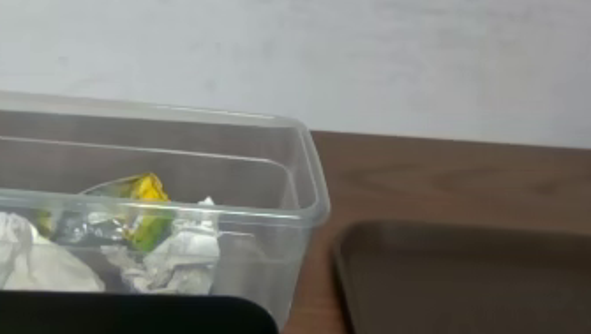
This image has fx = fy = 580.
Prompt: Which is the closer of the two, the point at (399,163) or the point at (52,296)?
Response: The point at (52,296)

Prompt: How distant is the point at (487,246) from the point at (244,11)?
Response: 31.5 centimeters

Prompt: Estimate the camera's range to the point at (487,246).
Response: 48.2 centimeters

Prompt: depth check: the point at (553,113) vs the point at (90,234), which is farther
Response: The point at (553,113)

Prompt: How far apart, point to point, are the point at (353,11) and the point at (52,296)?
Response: 41.7 centimeters

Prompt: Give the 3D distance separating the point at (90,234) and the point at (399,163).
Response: 38.0 centimeters

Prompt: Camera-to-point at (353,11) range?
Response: 59.1 centimeters

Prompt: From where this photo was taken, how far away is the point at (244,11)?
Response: 57.4 centimeters

